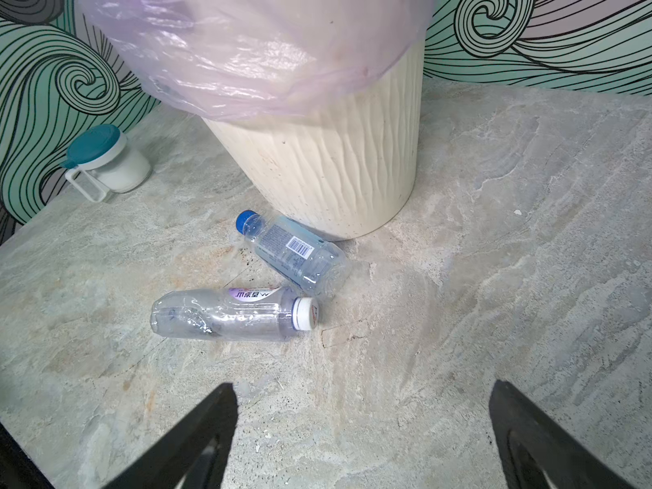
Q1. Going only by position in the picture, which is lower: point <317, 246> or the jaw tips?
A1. the jaw tips

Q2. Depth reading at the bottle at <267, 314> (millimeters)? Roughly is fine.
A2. 280

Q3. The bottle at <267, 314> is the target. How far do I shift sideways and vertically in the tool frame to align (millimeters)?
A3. left: 93; down: 102

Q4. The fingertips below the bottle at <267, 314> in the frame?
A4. yes

